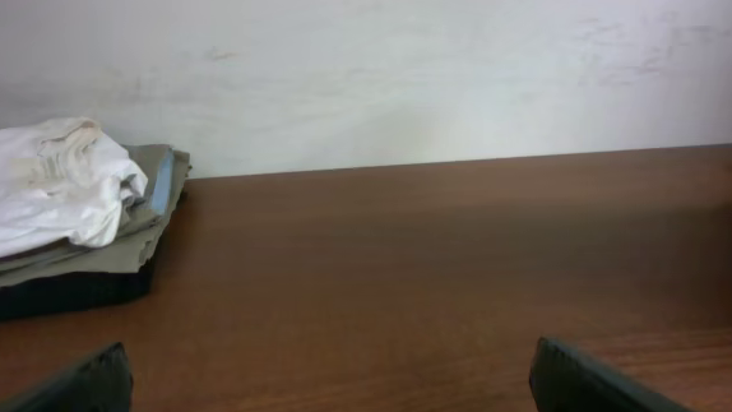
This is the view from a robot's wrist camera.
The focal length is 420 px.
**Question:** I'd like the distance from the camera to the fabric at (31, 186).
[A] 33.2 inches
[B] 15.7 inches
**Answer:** [B]

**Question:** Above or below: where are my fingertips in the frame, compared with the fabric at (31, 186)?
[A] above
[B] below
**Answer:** [B]

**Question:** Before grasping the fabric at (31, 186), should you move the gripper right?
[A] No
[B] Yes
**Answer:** [A]

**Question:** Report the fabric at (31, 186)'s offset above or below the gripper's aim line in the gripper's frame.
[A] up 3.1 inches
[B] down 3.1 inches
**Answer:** [B]

